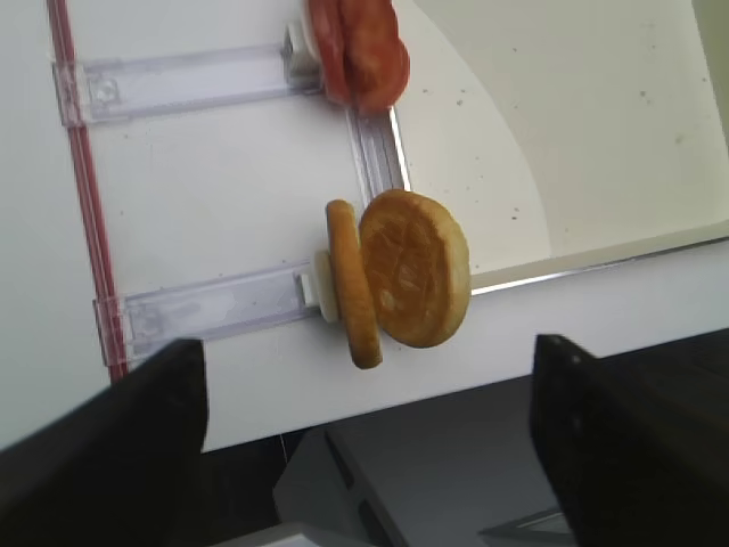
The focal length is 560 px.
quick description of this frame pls Looking down past two dark, blurry gripper fingers at a white surface with two golden-brown bun-like pieces near the middle, red tomato-like slices at the top, and clear plastic strips joined to a red line on the left.
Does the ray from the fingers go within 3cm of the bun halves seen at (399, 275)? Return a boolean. false
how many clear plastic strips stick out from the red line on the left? There are two clear strips coming off the red line.
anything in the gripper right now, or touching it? nothing, gripper's empty
